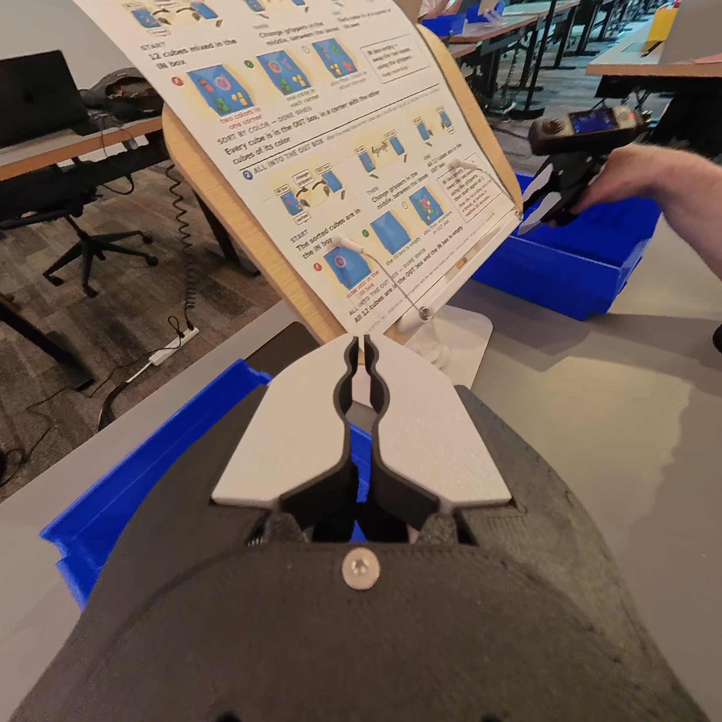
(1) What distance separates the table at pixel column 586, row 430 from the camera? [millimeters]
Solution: 354 mm
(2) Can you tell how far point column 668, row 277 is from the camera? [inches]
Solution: 19.7 in
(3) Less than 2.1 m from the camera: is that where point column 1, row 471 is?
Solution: yes
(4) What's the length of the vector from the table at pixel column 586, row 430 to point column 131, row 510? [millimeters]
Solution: 494 mm
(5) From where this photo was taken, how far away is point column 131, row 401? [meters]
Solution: 1.353 m
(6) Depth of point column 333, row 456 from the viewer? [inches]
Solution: 2.8 in
